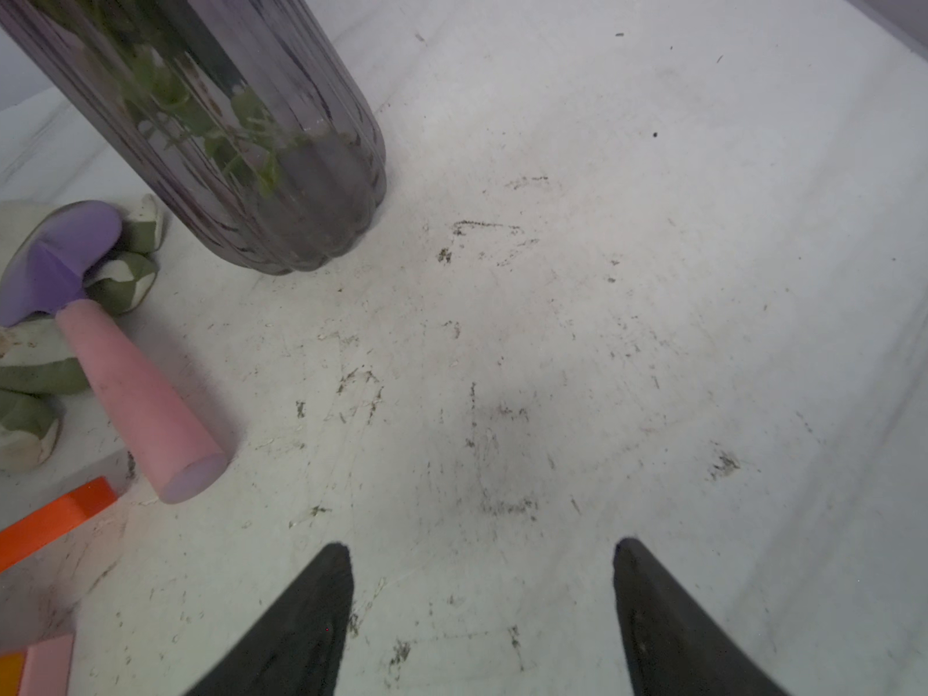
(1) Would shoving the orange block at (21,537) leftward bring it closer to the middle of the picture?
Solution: no
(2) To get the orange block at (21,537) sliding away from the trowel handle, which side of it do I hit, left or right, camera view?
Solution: right
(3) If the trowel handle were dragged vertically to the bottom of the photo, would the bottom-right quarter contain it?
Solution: no
